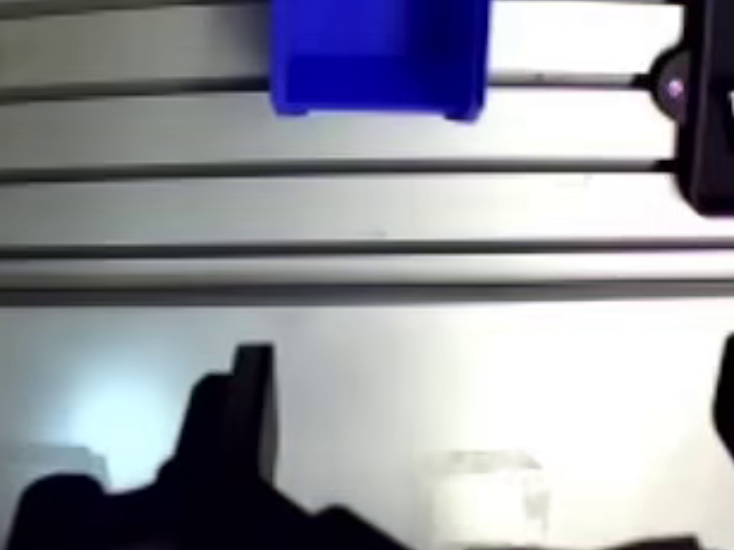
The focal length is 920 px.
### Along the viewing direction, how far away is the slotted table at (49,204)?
20.6 in

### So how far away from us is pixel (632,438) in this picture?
22.9 in

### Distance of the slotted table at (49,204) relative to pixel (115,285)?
2.6 in

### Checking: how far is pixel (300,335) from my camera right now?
21.6 in

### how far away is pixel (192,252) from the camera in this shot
21.3 in

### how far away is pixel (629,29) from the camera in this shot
19.0 in

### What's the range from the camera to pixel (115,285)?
21.6 in

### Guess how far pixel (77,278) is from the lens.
21.5 in

